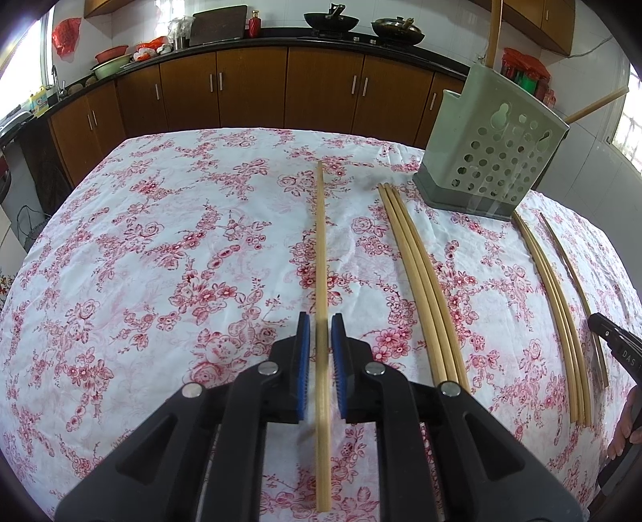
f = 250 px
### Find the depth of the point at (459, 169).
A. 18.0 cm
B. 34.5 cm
A. 18.0 cm

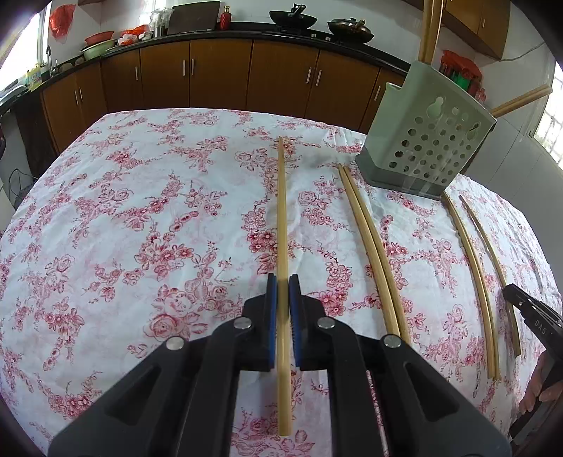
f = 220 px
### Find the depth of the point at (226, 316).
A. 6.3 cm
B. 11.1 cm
B. 11.1 cm

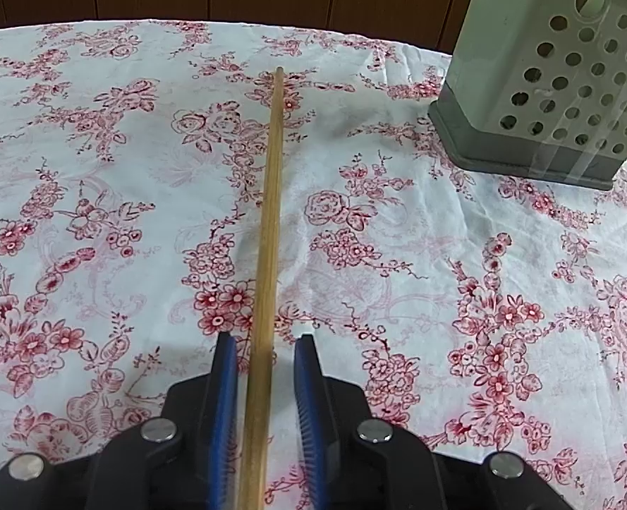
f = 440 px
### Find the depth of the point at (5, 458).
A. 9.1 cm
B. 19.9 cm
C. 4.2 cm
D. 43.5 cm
A. 9.1 cm

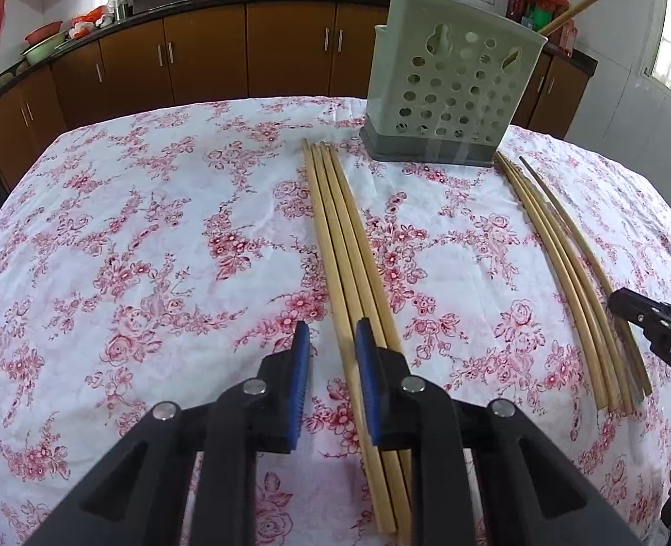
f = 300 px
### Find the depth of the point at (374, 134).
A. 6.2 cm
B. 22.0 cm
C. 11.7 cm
B. 22.0 cm

